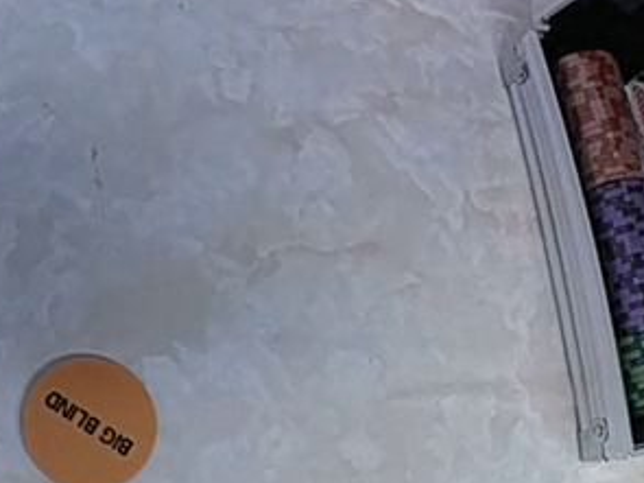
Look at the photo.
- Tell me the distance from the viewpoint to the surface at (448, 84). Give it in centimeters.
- 37 centimeters
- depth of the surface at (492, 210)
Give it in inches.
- 14 inches
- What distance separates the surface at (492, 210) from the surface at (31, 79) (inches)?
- 8 inches
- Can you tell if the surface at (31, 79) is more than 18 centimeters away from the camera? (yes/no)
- yes
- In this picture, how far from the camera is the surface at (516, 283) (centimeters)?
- 35 centimeters
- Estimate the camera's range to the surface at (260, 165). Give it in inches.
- 13 inches
